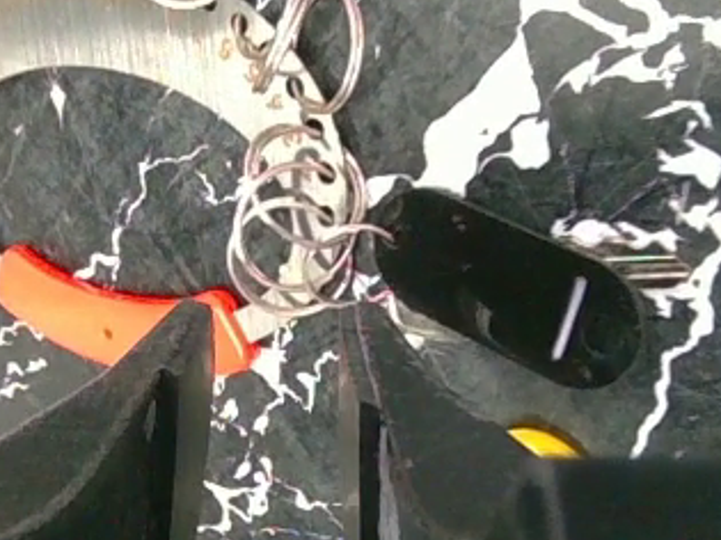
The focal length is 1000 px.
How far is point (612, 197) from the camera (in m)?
0.149
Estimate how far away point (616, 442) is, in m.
0.159
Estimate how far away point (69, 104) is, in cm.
21.9
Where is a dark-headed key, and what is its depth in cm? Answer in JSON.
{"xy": [506, 287], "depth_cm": 16.1}
